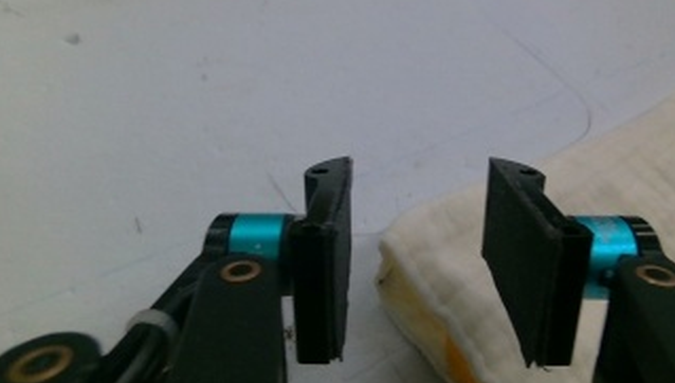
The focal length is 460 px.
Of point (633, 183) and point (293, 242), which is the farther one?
point (633, 183)

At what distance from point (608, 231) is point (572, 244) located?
12 millimetres

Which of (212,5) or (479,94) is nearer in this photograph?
(479,94)

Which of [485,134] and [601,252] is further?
[485,134]

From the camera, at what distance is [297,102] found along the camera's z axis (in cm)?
18.0

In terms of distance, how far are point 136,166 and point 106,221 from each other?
2.2cm

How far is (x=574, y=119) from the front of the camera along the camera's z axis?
18.7 centimetres

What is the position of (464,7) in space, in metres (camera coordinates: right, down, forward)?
(0.068, -0.099, 0.237)

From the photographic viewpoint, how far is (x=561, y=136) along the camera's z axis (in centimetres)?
18.1

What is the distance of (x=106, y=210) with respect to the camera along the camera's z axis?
0.144 meters

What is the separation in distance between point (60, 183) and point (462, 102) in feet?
0.486

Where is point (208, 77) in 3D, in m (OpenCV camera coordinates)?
(-0.051, -0.046, 0.185)

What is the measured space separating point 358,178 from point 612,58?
160 mm

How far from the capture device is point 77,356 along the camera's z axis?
0.056 m

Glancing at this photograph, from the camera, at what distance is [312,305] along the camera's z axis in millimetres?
75

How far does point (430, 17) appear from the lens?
0.227 meters

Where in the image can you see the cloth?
(434,293)

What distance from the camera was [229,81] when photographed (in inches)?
7.28
